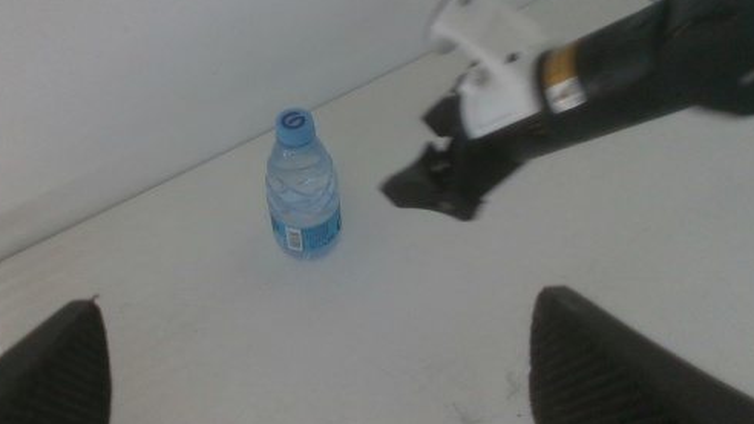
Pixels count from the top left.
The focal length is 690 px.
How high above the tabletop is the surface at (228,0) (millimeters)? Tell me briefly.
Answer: Its height is 183 millimetres.
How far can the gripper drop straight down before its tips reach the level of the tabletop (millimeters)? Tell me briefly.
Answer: The drop is 448 millimetres.
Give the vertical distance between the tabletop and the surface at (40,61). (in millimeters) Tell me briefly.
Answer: It's 201 millimetres up.
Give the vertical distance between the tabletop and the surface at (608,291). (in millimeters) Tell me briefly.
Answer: It's 0 millimetres up.
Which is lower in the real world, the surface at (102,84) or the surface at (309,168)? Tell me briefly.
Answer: The surface at (309,168) is lower.
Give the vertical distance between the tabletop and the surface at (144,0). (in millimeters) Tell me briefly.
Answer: It's 217 millimetres up.
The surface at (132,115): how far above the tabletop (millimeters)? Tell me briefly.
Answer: Its height is 104 millimetres.
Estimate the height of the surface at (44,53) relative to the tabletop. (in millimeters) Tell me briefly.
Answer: Its height is 206 millimetres.
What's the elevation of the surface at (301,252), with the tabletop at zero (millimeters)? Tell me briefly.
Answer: Its height is 20 millimetres.
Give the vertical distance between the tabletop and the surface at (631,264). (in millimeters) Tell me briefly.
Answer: Its height is 0 millimetres.
